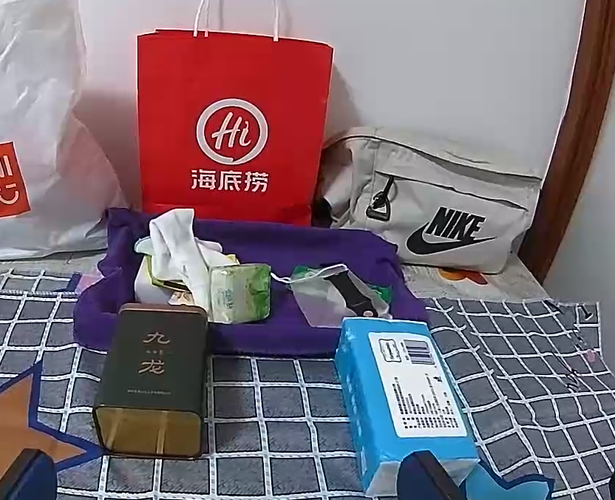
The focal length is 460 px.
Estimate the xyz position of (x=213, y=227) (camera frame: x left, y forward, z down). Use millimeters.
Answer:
(120, 580, -30)

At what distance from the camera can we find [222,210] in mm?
585

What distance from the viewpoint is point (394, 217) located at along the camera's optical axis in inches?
24.29

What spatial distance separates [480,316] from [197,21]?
1.791ft

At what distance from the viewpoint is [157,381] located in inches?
11.95

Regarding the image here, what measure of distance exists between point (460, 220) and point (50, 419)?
56.2 centimetres

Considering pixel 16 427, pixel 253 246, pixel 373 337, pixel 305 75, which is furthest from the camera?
pixel 253 246

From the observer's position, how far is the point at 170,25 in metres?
0.558

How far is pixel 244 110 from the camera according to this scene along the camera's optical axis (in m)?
0.525

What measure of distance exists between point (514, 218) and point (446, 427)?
431 mm

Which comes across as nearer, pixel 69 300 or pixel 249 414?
pixel 249 414

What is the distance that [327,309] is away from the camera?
499 mm

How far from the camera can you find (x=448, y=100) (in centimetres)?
69.6

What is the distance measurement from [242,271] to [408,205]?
0.917ft

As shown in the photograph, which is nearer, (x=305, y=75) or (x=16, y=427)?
(x=16, y=427)

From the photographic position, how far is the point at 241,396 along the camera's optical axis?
15.13 inches

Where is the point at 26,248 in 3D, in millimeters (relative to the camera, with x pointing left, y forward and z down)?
(341, 482, -13)

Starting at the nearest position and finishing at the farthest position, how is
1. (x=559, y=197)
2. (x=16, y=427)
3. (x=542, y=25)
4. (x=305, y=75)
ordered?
1. (x=16, y=427)
2. (x=305, y=75)
3. (x=542, y=25)
4. (x=559, y=197)

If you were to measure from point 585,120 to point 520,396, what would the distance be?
1.813ft

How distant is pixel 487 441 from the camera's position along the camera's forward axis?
0.391 metres

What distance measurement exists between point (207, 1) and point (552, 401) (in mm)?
656

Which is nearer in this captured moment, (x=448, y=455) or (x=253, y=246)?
(x=448, y=455)

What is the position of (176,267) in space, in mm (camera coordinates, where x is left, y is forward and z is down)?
(129, 437, 16)
